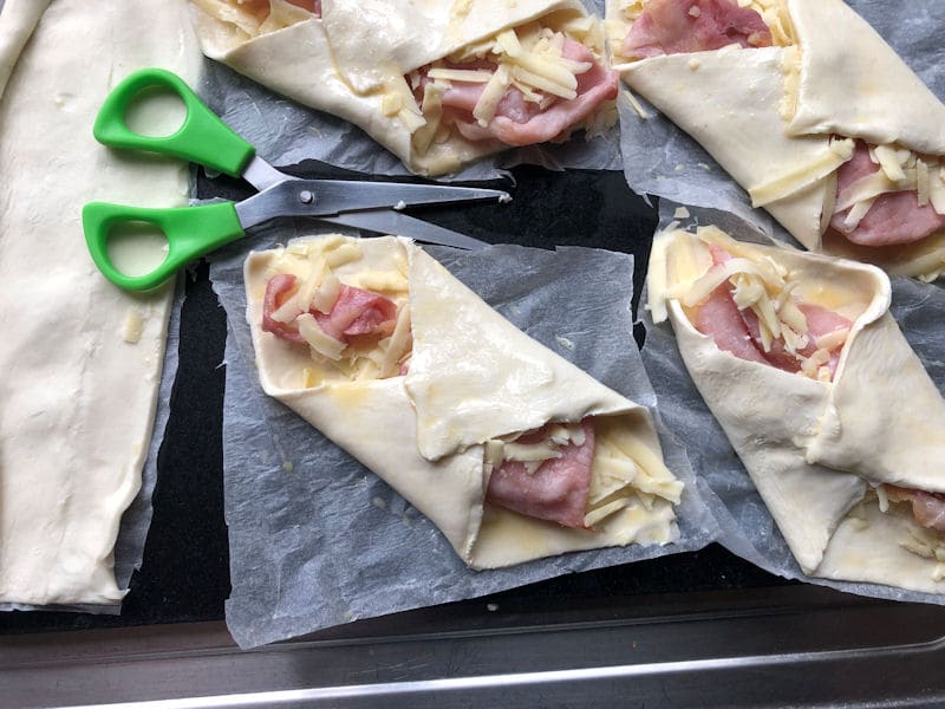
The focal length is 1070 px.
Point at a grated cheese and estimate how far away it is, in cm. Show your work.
Position in the image: (803, 175)
Edges: (751, 203), (853, 147)
Apparent span = √((853 − 751)² + (203 − 147)²) = 116 px
Physical span ≈ 3.7 cm
Distance = focal length × physical span / apparent span = 1070 × 3.7 / 116 = 34.1 cm
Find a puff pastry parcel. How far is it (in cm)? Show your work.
Position in the image: (455, 403)
Edges: (246, 265), (671, 541)
Apparent span = √((671 − 246)² + (541 − 265)²) = 507 px
Physical span ≈ 15.7 cm
Distance = focal length × physical span / apparent span = 1070 × 15.7 / 507 = 33.1 cm
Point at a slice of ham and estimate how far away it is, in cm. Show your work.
Position in the image: (529, 114)
Edges: (442, 118), (617, 88)
Apparent span = √((617 − 442)² + (118 − 88)²) = 178 px
Physical span ≈ 5.7 cm
Distance = focal length × physical span / apparent span = 1070 × 5.7 / 178 = 34.3 cm
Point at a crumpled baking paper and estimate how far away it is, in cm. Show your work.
Position in the image: (352, 512)
Edges: (232, 565), (629, 320)
Apparent span = √((629 − 232)² + (565 − 320)²) = 467 px
Physical span ≈ 14.9 cm
Distance = focal length × physical span / apparent span = 1070 × 14.9 / 467 = 34.1 cm
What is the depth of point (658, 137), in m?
0.361
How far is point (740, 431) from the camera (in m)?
0.340
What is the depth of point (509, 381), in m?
0.327
